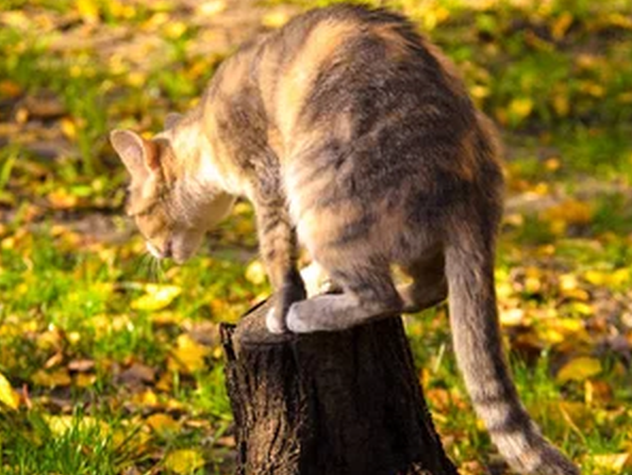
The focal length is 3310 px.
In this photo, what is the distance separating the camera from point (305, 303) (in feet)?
22.2

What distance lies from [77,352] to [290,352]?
315 centimetres

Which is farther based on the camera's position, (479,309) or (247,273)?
(247,273)

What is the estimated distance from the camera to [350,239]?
21.7 feet

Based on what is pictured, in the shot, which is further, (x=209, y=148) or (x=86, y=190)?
(x=86, y=190)

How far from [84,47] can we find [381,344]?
26.1 feet

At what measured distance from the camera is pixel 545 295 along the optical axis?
1127cm

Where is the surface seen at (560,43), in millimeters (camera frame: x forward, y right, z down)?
(14900, 1101, -872)

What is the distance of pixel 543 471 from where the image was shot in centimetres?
638

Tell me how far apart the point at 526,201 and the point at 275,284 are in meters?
5.65

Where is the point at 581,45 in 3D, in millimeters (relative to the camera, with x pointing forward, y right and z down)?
(14839, 1192, -858)

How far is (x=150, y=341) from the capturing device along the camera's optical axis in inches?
392

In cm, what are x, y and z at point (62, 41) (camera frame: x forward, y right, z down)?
(1492, -114, -88)

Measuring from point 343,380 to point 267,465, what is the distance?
0.82 ft

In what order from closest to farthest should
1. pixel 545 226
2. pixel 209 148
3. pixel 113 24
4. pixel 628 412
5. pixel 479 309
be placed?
pixel 479 309
pixel 209 148
pixel 628 412
pixel 545 226
pixel 113 24

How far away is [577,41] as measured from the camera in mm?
14870

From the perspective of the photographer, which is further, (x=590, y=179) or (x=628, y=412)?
(x=590, y=179)

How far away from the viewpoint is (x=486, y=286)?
652 cm

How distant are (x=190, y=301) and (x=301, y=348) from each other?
12.7 ft

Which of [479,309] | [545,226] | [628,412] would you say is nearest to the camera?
[479,309]

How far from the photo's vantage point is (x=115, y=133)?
8.14 m

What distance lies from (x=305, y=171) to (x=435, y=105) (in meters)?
0.30

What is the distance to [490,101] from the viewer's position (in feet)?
45.9
